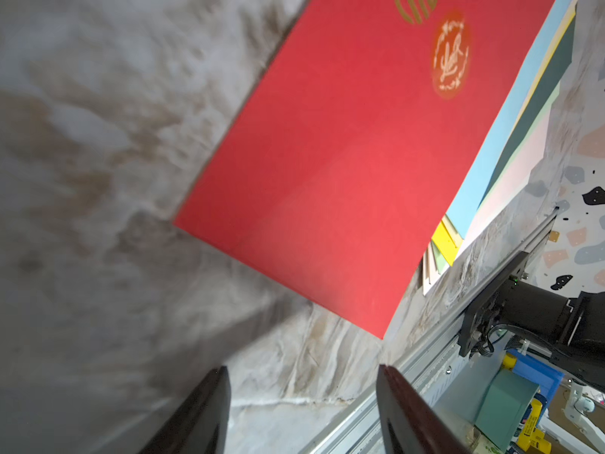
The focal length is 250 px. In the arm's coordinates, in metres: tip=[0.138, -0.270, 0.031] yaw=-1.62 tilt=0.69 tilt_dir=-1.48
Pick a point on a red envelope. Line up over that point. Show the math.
Red envelope: pixel (324, 191)
Going straight down, the gripper lands at: (274, 348)
Gap right in the picture ≈ 0.021 m
Gap up in the picture ≈ 0.062 m
Picture right, in the arm's axes = (cos(yaw), sin(yaw)) = (cos(-1.62), sin(-1.62)) = (-0.049, -0.999)
Picture up, in the arm's axes = (-sin(yaw), cos(yaw)) = (0.999, -0.049)
Move = gap right × picture right + gap up × picture up = 0.021 × (-0.049, -0.999) + 0.062 × (0.999, -0.049) = (0.061, -0.024) m
New position = tip + move = (0.138, -0.270) + (0.061, -0.024) = (0.199, -0.294) m
Distance to move = √(0.061² + (-0.024)²) = 0.066 m
Lined up to begin with (within 0.02 m)? 0.066 ≥ 0.02, so no
